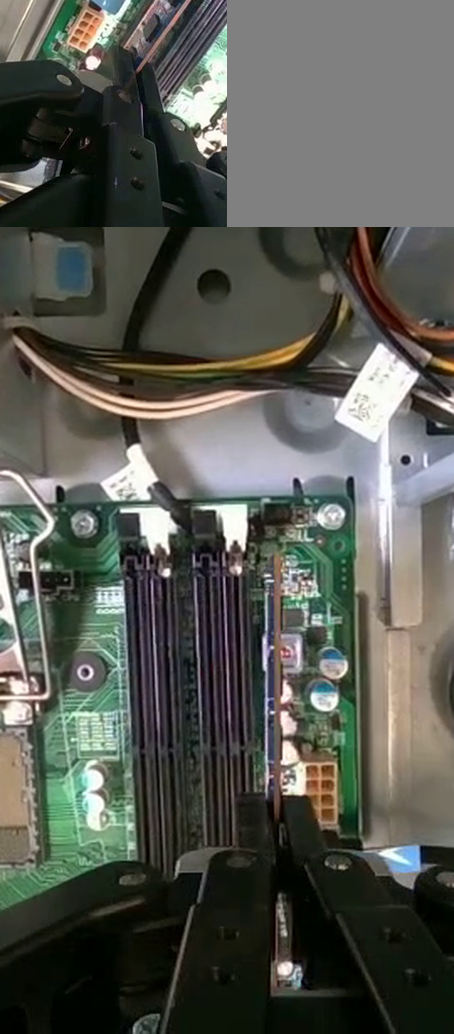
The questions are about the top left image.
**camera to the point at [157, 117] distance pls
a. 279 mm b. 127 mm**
b. 127 mm

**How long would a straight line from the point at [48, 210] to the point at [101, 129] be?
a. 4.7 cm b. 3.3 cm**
b. 3.3 cm

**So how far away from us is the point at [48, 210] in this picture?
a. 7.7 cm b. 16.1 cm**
a. 7.7 cm

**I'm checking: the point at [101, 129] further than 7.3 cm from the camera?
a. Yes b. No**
a. Yes

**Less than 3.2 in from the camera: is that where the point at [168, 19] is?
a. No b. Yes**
a. No

